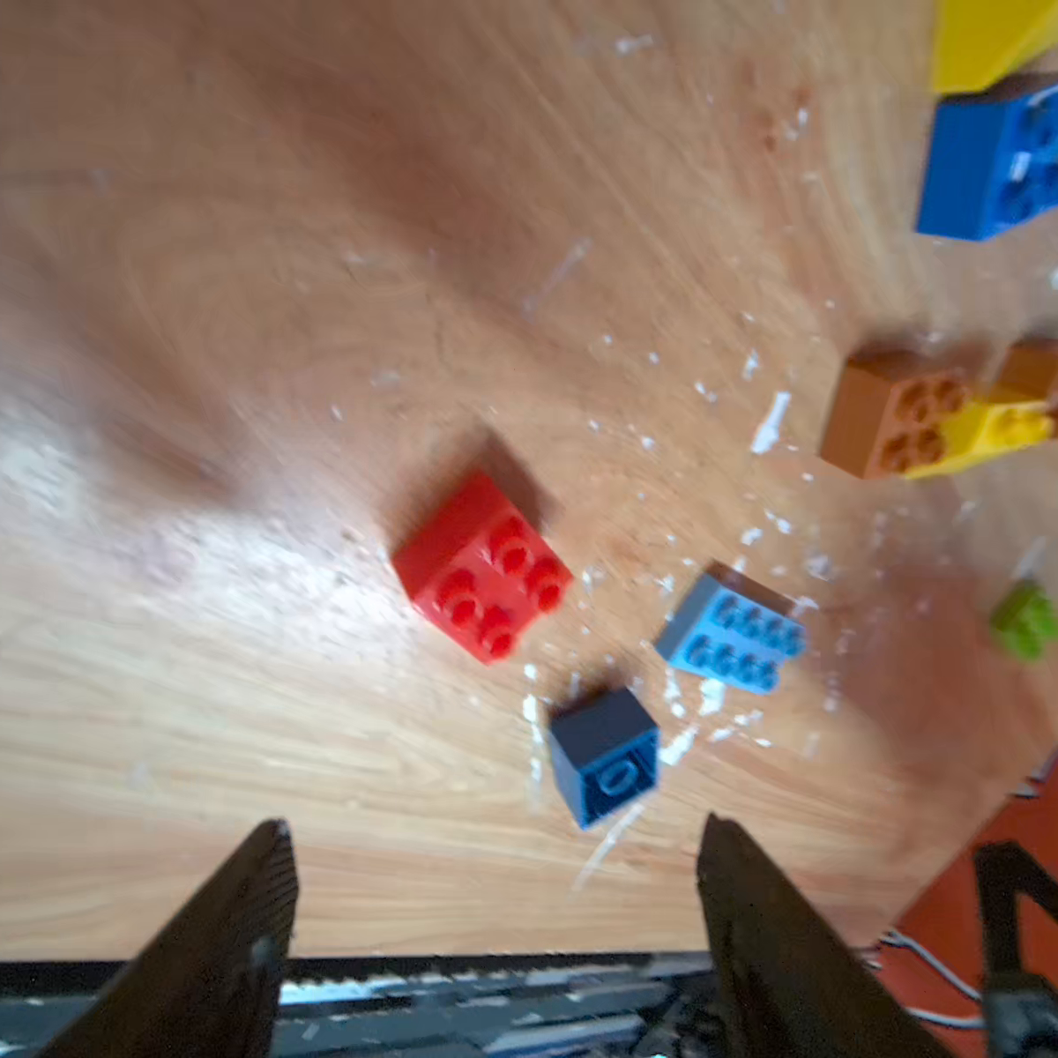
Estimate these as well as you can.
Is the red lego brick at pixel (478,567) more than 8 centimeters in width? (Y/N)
N
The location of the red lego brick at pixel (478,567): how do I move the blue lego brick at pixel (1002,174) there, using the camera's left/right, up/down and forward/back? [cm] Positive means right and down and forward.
[-13.6, +9.4, -1.8]
